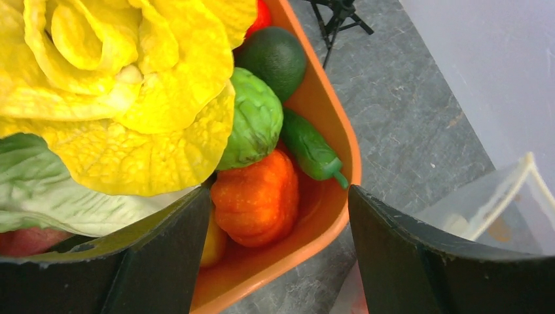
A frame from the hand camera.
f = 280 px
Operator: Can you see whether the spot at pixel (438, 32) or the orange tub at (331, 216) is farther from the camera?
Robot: The spot at pixel (438, 32)
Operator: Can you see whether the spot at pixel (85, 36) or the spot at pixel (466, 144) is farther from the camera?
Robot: The spot at pixel (466, 144)
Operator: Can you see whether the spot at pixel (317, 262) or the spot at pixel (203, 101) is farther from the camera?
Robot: The spot at pixel (317, 262)
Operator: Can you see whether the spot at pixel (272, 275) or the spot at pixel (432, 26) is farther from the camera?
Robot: The spot at pixel (432, 26)
